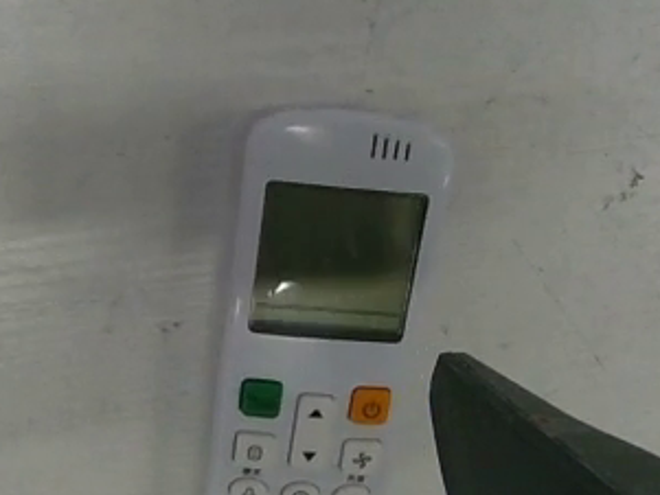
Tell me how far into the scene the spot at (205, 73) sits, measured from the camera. 7.7 in.
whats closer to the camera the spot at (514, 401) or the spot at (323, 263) The spot at (514, 401).
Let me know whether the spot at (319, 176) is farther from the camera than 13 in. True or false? False.
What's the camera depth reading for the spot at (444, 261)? 8.8 in.
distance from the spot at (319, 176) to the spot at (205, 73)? 1.4 in.
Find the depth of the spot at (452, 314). 9.0 in.
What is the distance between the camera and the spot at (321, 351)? 8.0 in.
